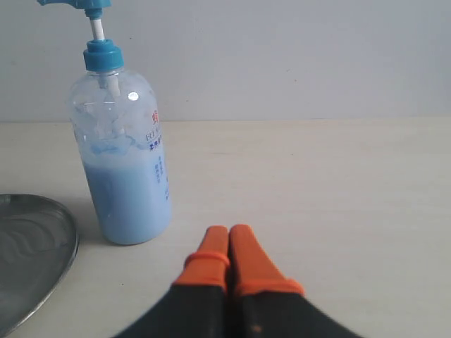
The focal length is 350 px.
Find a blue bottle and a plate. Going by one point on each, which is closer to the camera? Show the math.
Blue bottle: pixel (111, 102), depth ≈ 33.0 cm
Plate: pixel (38, 232), depth ≈ 43.0 cm
Comparison: 33.0 < 43.0
Answer: blue bottle
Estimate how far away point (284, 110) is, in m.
0.699
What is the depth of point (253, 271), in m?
0.086
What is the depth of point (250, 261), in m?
0.091
